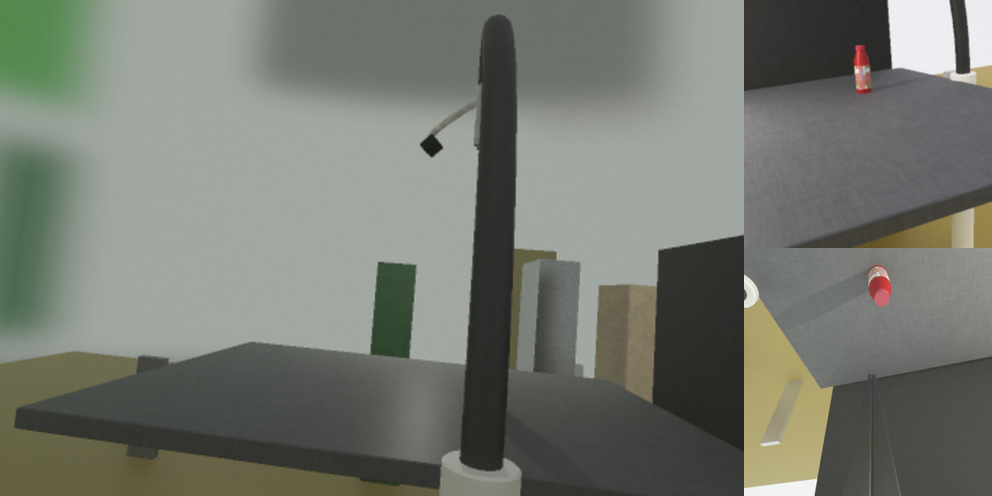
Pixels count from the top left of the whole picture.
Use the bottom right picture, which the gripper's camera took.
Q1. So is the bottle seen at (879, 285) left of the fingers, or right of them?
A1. Easy: right.

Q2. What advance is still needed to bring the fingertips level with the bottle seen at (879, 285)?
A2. Looks like 27 cm.

